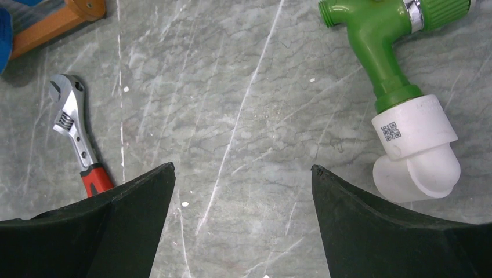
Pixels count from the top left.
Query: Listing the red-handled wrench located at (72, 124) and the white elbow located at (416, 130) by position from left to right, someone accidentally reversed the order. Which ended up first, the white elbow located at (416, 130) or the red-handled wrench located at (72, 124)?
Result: the white elbow
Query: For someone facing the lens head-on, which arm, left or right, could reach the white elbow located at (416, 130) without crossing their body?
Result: left
